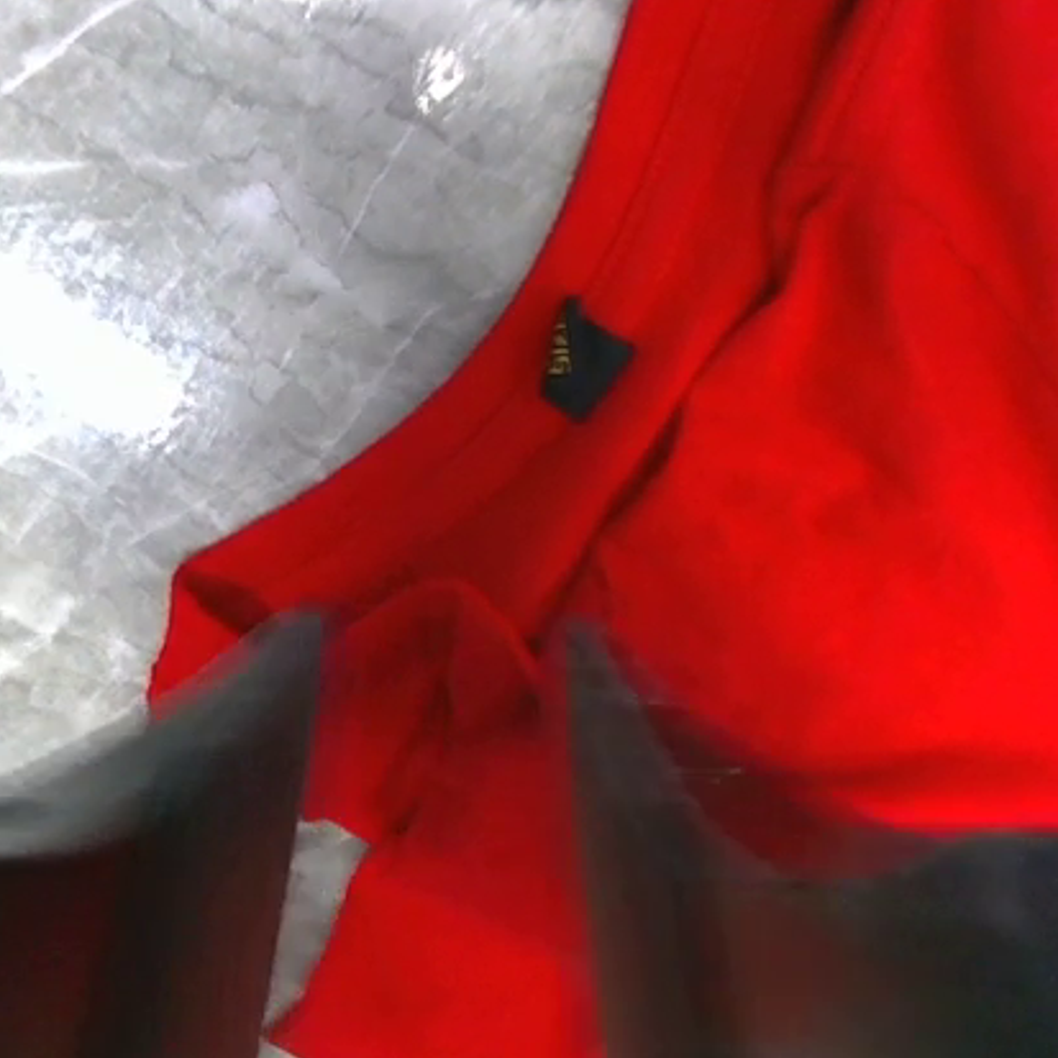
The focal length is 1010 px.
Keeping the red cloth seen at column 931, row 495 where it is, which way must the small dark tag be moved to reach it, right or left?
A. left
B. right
B. right

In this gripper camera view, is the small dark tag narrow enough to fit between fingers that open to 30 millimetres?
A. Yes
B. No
A. Yes

